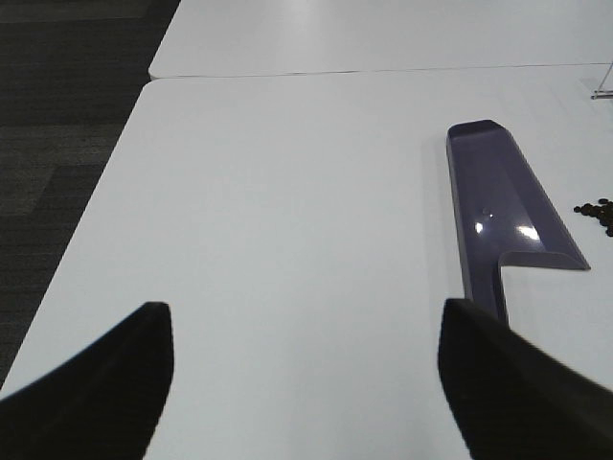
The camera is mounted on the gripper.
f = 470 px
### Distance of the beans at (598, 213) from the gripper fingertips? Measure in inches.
17.6in

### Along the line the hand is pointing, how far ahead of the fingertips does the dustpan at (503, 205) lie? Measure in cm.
33.3cm

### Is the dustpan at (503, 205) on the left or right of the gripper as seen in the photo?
right

